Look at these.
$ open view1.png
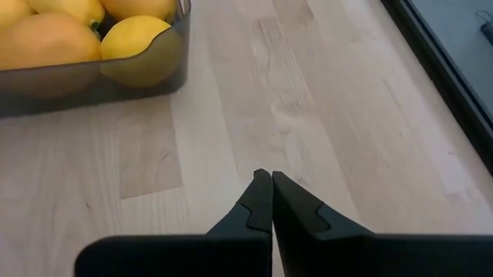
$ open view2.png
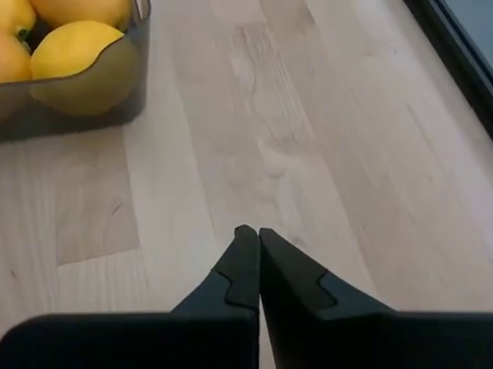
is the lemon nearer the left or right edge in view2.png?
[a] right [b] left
b

